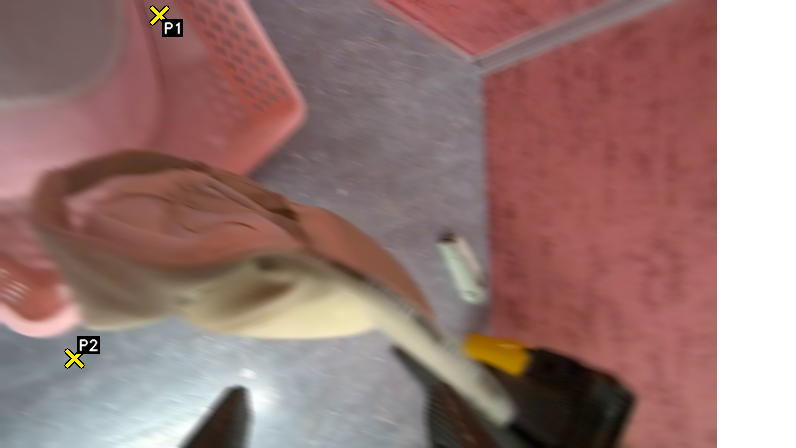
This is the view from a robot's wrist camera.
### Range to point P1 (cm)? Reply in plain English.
Approximately 27.8cm.

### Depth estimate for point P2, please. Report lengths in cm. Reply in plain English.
23.6cm.

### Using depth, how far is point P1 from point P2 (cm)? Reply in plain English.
That's roughly 28.8cm.

